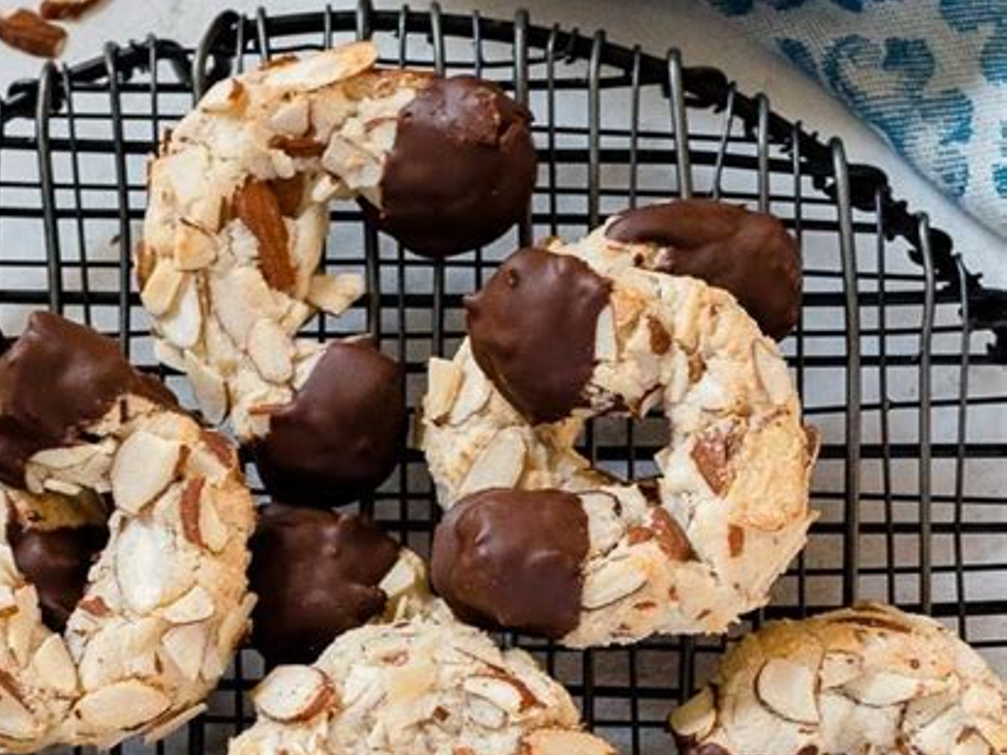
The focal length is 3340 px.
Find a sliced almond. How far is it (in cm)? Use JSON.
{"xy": [268, 231], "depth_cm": 59.1}
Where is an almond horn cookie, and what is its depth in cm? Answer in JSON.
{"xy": [280, 234], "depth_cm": 59.4}
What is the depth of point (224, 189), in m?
0.586
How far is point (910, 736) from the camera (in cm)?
58.9
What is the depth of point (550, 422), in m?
0.582
